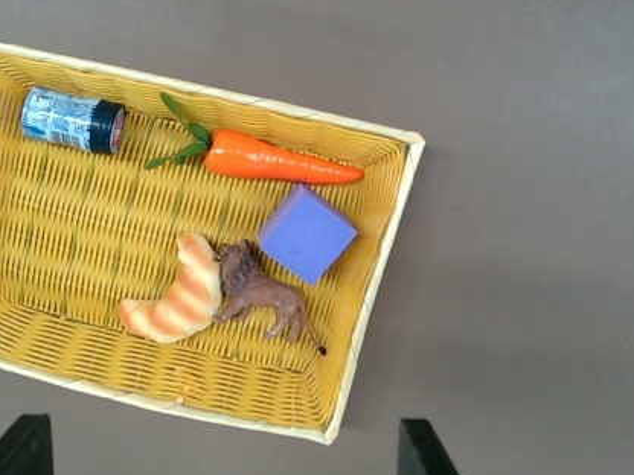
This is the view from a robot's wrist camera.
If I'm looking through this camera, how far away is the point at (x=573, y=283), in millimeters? 590 mm
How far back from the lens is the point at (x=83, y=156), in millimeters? 539 mm
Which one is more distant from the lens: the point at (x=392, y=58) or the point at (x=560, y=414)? the point at (x=560, y=414)
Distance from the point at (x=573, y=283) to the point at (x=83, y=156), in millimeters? 486 mm
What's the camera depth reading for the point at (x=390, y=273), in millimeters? 580 mm
